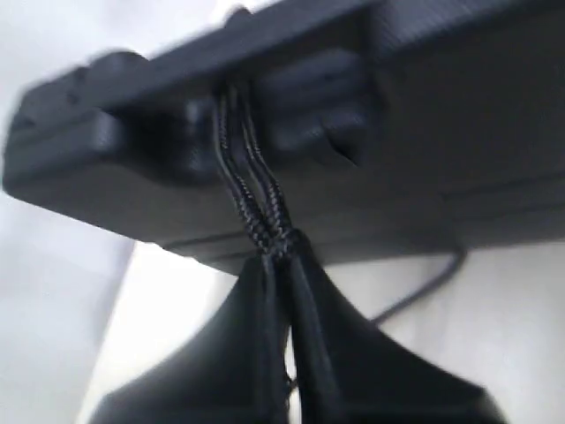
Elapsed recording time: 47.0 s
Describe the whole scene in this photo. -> A large black case-like object with a handle-like bar sits on a pale surface, and a braided dark cord is looped around the bar. Dark gripper fingers reach up from the bottom edge toward the cord. The picture is rather blurry, with a washed-out background.
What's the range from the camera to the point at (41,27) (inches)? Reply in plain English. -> About 14.7 in from the camera.
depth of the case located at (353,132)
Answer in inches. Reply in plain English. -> The depth is 6.1 in.
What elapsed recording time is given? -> The elapsed recording time is 47.0 s.
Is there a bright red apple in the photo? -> No, there is no red apple in view.
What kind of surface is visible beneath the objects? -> A pale, whitish surface
